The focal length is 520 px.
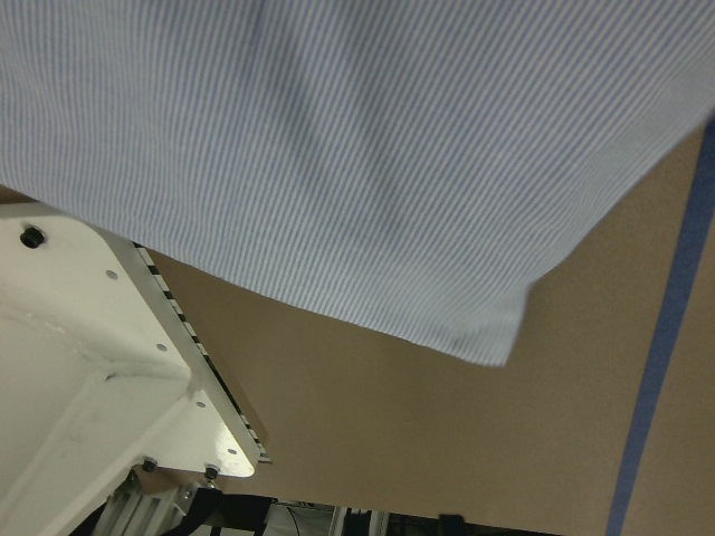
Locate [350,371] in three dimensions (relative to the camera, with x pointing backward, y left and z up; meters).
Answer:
(-0.309, 0.005, -0.063)

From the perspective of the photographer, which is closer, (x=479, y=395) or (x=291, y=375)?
(x=479, y=395)

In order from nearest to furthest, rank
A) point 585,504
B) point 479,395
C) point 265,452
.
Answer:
point 479,395 → point 585,504 → point 265,452

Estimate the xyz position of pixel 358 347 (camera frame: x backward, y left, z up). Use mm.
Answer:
(-293, 0, -46)

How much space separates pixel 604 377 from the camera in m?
0.266

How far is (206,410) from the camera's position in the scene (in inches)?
14.09

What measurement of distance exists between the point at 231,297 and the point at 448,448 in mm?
175

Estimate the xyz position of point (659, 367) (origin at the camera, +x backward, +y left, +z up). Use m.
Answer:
(-0.253, -0.148, -0.050)

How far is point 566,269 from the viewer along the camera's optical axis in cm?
22.6

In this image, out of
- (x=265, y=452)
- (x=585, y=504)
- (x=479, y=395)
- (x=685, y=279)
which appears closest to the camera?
(x=685, y=279)

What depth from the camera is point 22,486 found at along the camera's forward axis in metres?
0.284

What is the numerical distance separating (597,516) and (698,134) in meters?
0.290

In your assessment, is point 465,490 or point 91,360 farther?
point 465,490

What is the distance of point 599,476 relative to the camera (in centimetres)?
32.6

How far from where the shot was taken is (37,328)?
32.5 centimetres

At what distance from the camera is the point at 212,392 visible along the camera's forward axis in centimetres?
34.9

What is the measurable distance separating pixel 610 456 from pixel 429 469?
0.120 meters

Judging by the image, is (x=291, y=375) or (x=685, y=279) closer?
(x=685, y=279)

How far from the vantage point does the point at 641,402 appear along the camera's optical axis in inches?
10.72

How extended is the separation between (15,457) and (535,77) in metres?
0.325

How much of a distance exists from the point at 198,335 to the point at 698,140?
27.3 cm

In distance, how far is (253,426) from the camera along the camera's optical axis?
1.245ft
